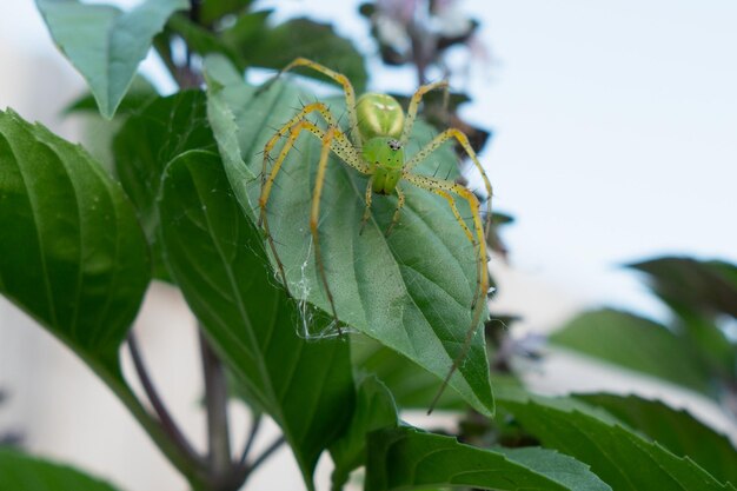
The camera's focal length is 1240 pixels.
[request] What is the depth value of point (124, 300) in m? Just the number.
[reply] 0.143
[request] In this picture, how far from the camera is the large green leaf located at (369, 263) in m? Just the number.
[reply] 0.121
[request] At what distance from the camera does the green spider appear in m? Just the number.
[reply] 0.141
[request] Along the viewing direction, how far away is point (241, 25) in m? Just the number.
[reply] 0.173
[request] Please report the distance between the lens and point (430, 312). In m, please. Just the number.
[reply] 0.117
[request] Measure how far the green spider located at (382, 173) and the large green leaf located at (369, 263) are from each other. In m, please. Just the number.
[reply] 0.023
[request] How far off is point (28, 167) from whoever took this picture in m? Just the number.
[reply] 0.127
